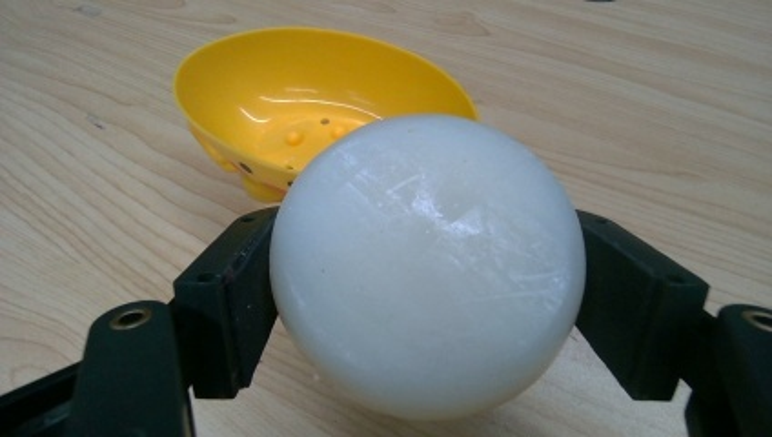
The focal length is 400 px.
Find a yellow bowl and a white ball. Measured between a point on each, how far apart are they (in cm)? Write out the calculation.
Yellow bowl: pixel (279, 88), depth ~ 18.9 cm
White ball: pixel (426, 246), depth ~ 7.2 cm
Offset across the image ~ 8.9 cm
Depth offset = 18.9 - 7.2 = 11.7 cm
Distance = sqrt(offset across the image**2 + depth offset**2) = sqrt(8.9**2 + 11.7**2) = 14.7 cm
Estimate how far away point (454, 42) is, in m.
0.255
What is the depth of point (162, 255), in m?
0.182
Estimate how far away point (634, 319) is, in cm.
7.2
